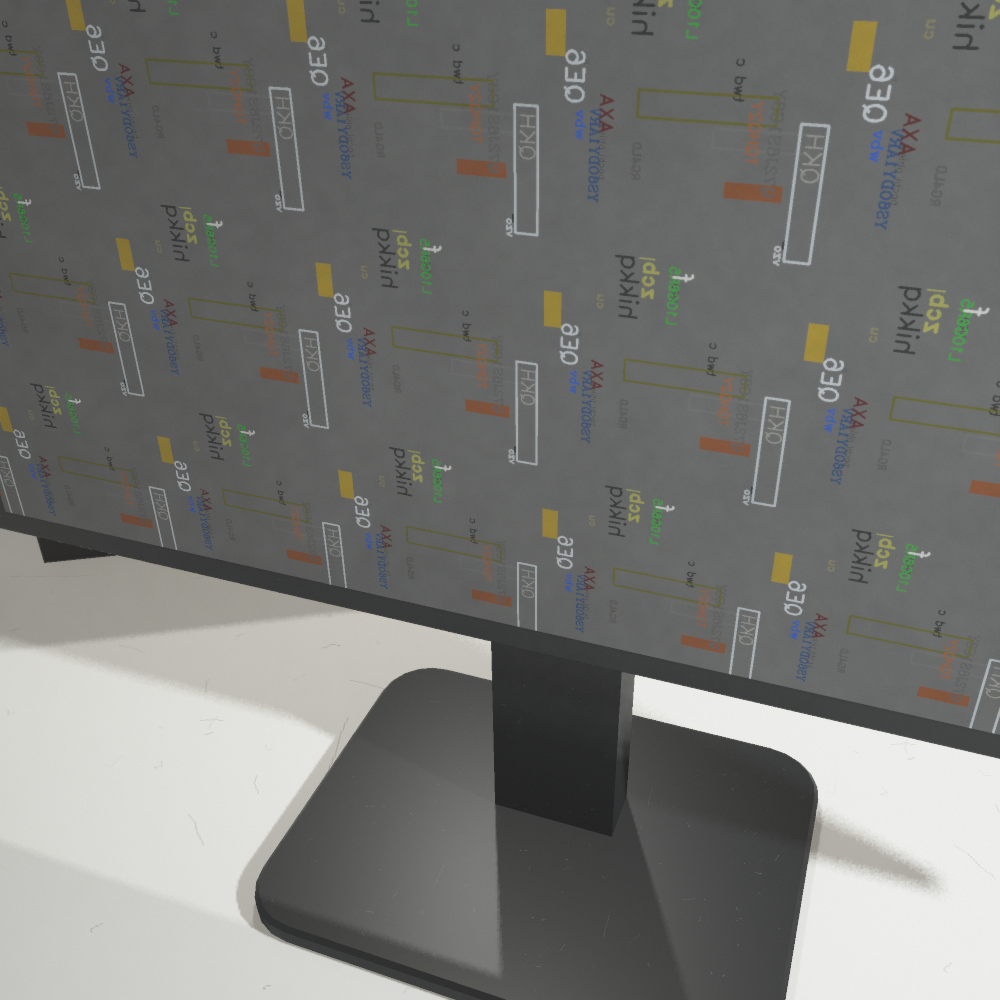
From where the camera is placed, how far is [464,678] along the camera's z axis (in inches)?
22.21

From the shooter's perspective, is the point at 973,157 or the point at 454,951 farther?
the point at 454,951

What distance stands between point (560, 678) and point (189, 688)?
9.30 inches

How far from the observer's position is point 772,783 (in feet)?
1.64

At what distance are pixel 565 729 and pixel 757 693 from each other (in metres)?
0.09

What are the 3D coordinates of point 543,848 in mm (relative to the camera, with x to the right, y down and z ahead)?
(19, 152, 470)

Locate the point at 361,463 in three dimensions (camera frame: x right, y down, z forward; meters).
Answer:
(-0.052, -0.014, 0.404)

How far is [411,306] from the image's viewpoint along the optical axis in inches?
14.23

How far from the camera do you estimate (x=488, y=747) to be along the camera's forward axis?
1.712ft

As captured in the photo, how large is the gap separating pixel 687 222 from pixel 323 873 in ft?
1.02

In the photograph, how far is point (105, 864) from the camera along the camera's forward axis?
0.48m

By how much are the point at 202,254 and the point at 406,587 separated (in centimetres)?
14.7

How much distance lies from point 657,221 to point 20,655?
0.45 meters

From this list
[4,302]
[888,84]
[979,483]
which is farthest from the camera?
[4,302]

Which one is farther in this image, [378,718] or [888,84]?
[378,718]

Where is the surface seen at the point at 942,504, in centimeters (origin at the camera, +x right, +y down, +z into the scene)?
(13.5, 0.1, 33.0)

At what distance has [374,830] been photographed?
0.48 metres

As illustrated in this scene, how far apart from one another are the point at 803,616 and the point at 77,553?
479 mm

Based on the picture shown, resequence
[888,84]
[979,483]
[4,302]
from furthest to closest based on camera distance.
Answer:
[4,302] > [979,483] > [888,84]

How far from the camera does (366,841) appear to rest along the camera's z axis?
475 mm

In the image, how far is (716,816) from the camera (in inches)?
19.05

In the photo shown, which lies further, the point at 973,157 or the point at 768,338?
the point at 768,338

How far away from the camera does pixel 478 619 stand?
0.42 metres
